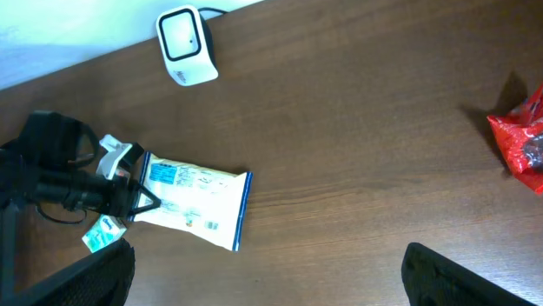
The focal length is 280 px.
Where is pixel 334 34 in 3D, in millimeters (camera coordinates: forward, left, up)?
(534, -118, 224)

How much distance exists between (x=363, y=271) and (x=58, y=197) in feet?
1.549

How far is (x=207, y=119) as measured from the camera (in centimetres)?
56.4

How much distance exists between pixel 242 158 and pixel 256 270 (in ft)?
0.660

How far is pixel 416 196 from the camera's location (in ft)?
1.491

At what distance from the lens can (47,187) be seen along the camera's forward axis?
0.375 m

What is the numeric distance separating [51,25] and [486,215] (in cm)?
86.0

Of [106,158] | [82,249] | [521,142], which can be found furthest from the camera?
[82,249]

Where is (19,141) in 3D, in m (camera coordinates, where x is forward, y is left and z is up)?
(0.378, 0.346, 0.016)

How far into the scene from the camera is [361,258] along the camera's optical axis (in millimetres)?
457

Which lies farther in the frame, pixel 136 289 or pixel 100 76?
pixel 100 76

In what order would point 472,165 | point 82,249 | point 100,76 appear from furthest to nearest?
1. point 100,76
2. point 82,249
3. point 472,165

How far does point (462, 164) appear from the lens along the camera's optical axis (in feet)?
1.468

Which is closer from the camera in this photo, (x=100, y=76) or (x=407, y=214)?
(x=407, y=214)

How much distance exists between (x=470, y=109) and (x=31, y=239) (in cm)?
90.7

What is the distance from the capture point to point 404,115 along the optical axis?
1.576 ft

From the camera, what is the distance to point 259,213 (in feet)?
1.665

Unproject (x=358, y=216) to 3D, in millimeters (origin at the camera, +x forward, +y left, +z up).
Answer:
(469, -144, -104)

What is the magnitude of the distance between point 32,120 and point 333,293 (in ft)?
1.703

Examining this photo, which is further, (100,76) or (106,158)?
(100,76)

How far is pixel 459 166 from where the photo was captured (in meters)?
0.448

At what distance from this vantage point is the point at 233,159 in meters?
0.537

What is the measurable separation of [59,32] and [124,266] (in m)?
0.697
